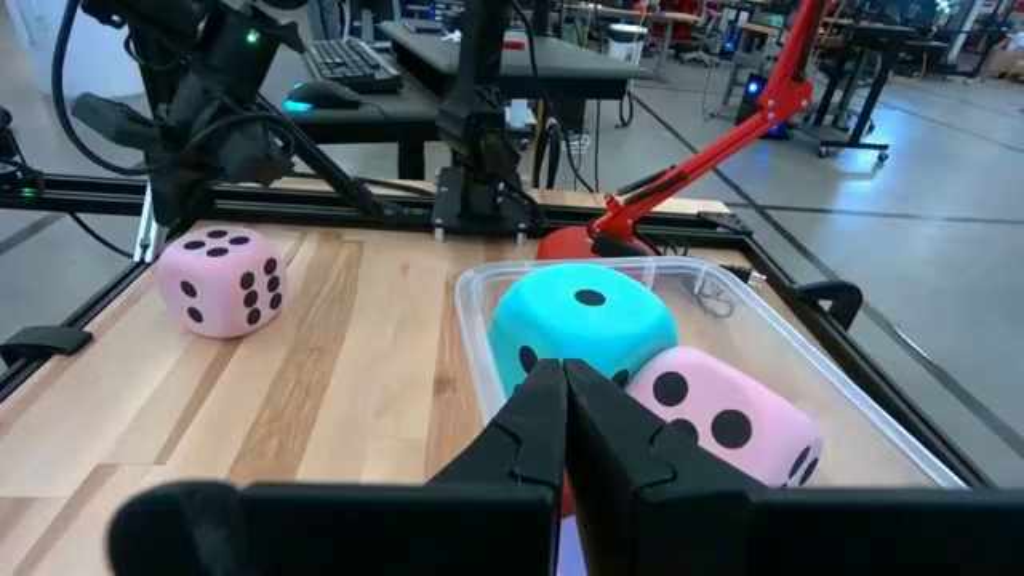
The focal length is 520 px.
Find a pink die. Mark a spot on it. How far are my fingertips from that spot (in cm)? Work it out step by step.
Where the fingertips would meet: at (563, 378), depth ≈ 10.9 cm
Pink die: at (221, 271), depth ≈ 43.4 cm
Forward = object depth - fingertip depth = 43.4 - 10.9 = 32.5 cm
Right of the fingertips ≈ -25.4 cm
Down from the fingertips ≈ -3.4 cm
Total distance = sqrt(forward^2 + right^2 + down^2) = sqrt(32.5^2 + (-25.4)^2 + (-3.4)^2) = 41.4 cm
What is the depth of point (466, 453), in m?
0.066
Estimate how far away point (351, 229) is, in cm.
67.7
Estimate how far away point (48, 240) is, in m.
2.223
